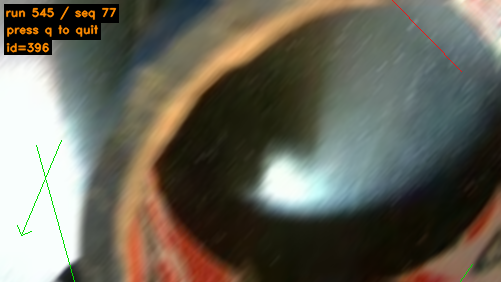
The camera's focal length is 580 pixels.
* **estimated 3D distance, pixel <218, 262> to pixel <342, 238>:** 28 mm
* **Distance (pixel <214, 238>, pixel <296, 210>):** 19 mm
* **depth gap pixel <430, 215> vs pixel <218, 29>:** 71 mm
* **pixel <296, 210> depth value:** 132 mm
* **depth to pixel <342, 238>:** 135 mm
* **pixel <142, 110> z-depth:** 66 mm
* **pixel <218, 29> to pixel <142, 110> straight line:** 13 mm
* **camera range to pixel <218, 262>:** 131 mm
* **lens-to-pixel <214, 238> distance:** 131 mm
